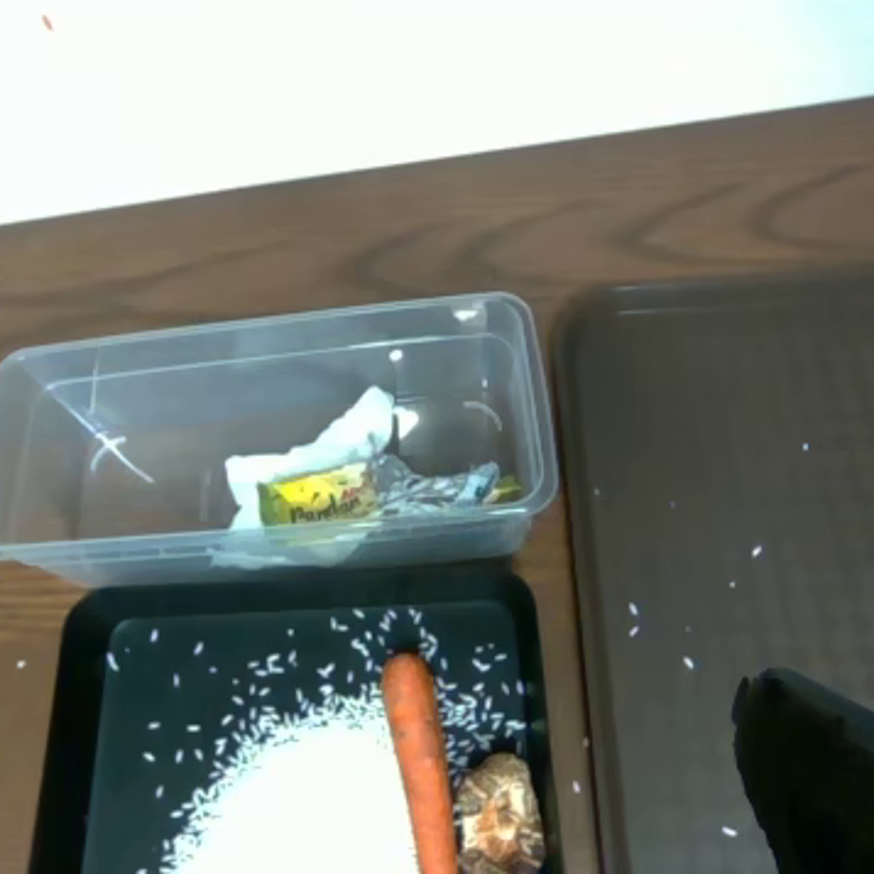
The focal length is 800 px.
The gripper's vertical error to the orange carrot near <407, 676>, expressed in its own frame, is 23 cm down.
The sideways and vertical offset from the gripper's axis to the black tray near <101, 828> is 14 cm left and 32 cm down.
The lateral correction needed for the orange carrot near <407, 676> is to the right.
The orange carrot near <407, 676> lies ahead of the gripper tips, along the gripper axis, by 26 cm.
